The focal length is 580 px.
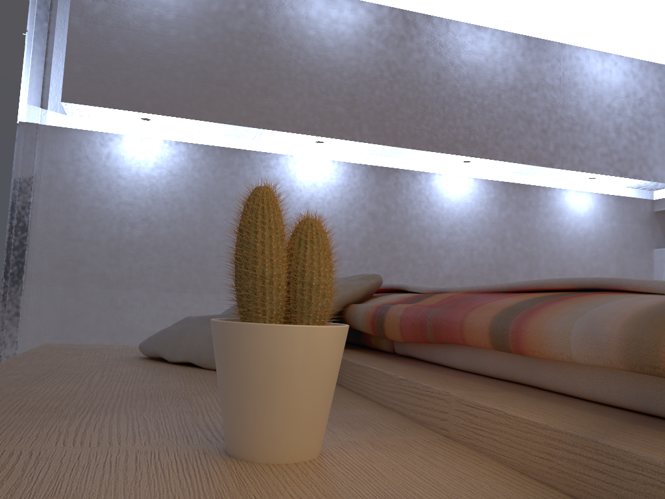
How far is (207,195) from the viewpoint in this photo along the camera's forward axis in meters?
3.19

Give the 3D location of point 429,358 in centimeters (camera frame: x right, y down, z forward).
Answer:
(17, 19, 103)

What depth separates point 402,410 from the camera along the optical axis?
815mm

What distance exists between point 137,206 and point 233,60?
0.94 m

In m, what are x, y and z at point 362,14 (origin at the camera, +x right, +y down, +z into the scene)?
(0.17, -1.35, 3.31)

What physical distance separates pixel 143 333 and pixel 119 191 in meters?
0.76

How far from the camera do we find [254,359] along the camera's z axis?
54 cm

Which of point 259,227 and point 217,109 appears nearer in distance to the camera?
point 259,227

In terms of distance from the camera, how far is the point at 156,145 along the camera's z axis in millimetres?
3132

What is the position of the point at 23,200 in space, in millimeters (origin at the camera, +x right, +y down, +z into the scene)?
(-1560, -248, 2910)

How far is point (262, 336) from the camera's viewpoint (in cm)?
53

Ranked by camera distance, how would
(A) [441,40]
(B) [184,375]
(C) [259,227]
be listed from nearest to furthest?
(C) [259,227]
(B) [184,375]
(A) [441,40]

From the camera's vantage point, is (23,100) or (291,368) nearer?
(291,368)

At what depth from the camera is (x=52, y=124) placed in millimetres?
2987

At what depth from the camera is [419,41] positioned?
3.41m

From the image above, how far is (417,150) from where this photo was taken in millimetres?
3359

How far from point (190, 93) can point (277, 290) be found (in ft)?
8.67

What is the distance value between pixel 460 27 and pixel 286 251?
3309mm

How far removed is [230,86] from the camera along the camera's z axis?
3.05 m

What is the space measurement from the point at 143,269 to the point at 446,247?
181 cm

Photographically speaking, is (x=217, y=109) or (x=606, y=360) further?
(x=217, y=109)

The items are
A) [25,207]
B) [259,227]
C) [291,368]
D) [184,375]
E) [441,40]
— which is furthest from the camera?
[441,40]

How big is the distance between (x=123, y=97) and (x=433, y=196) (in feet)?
6.17
